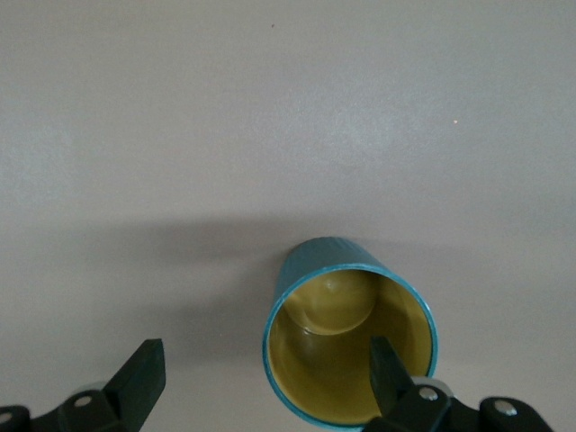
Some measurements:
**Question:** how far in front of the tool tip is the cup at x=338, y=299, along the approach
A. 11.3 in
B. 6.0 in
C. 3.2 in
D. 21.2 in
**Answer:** C

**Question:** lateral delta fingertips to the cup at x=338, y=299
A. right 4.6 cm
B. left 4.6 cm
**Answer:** A

